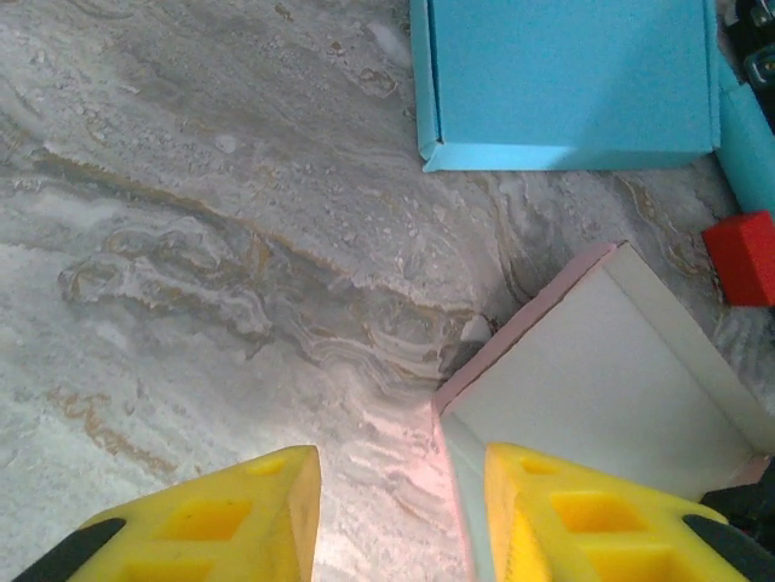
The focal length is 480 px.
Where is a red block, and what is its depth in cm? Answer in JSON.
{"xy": [741, 243], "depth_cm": 31.5}
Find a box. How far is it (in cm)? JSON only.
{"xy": [579, 84], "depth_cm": 27.9}
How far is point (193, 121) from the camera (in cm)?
25.1
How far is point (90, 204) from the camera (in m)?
0.24
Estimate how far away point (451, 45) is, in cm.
25.7
